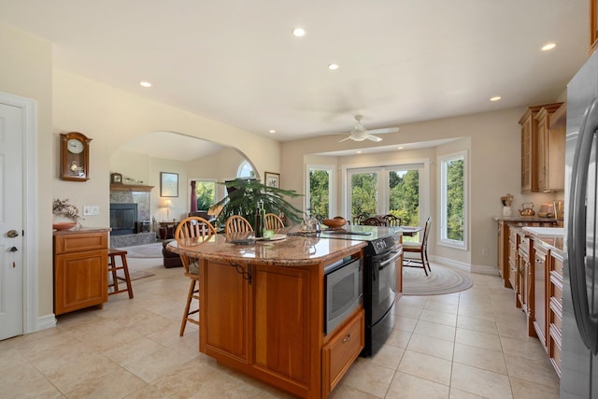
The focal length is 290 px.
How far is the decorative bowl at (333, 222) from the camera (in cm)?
300.6
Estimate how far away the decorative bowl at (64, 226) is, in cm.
299.4
